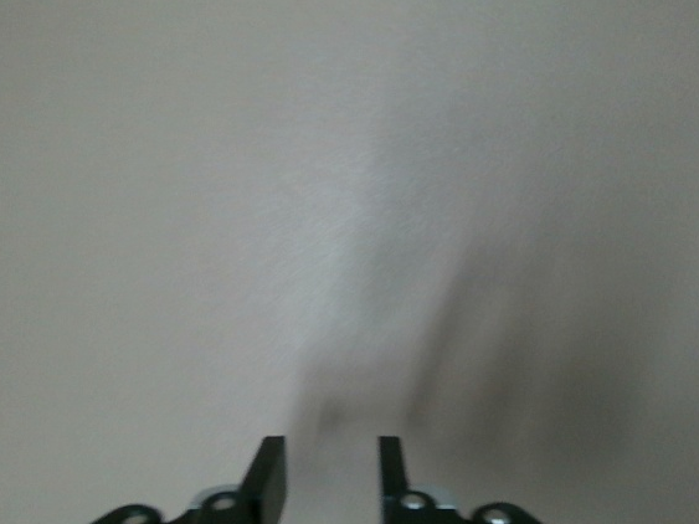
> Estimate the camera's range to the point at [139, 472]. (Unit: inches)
About 7.6 inches from the camera.
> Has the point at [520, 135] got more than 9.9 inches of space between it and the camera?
No.
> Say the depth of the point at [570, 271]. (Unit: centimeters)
It's about 17.3 centimeters away.
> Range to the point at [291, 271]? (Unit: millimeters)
187 millimeters from the camera.
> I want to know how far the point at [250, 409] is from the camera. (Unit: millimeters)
Its depth is about 188 millimeters.
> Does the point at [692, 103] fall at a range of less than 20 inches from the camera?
Yes.
